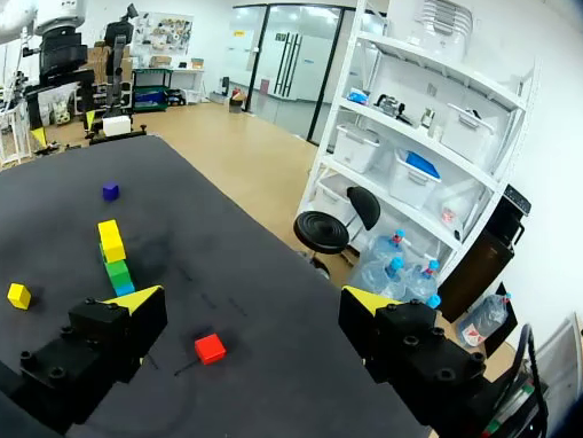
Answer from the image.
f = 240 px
In this image, the depth of point (419, 220) is roughly 49.5 inches.
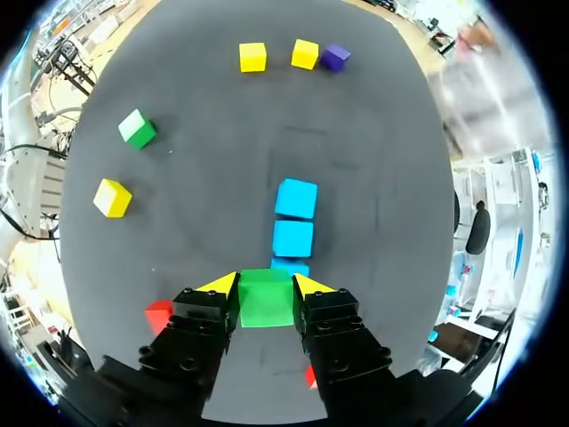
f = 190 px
In this image, the depth of point (257, 227) is roughly 7.1 inches.
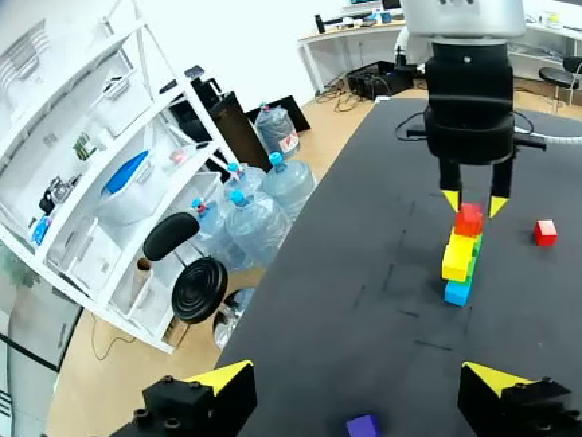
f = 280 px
In this image, the depth of the purple cube at (363, 429) is roughly 9.7 inches.
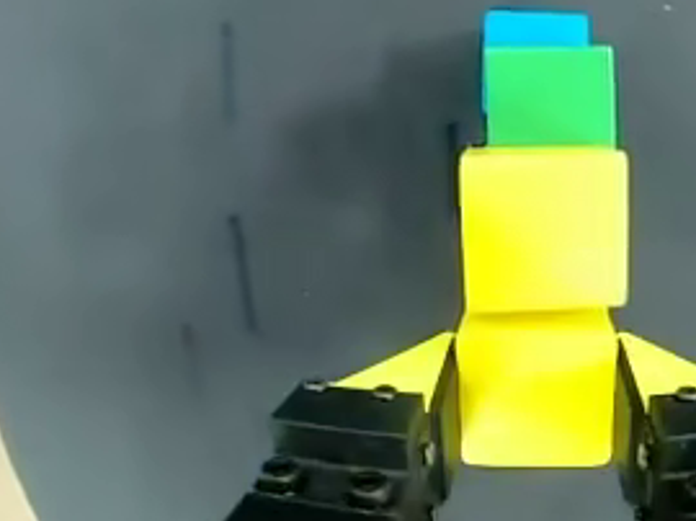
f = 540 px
In this image, the depth of the yellow cube at (537, 411) is roughly 4.0 inches.
